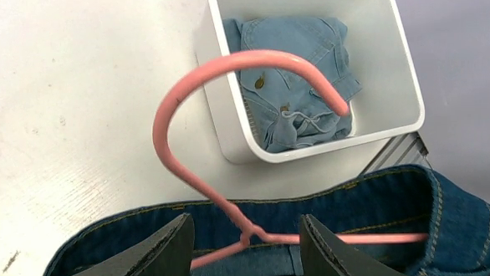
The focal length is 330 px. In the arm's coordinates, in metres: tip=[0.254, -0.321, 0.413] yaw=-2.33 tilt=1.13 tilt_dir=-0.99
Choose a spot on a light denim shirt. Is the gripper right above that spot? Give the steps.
Light denim shirt: at (292, 116)
Where the gripper would land: (143, 236)
Offset right in the picture ≈ 0.151 m
Offset up in the picture ≈ 0.153 m
Picture right, in the arm's axes = (cos(yaw), sin(yaw)) = (cos(-2.33), sin(-2.33)) = (-0.688, -0.725)
Picture up, in the arm's axes = (-sin(yaw), cos(yaw)) = (0.725, -0.688)
Move = offset right × picture right + offset up × picture up = 0.151 × (-0.688, -0.725) + 0.153 × (0.725, -0.688) = (0.007, -0.215) m
Target = tip + move = (0.254, -0.321) + (0.007, -0.215) = (0.261, -0.536) m
Length of the move = √(0.007² + (-0.215)²) = 0.215 m
Lined up (within 0.02 m)? 0.215 ≥ 0.02, so no
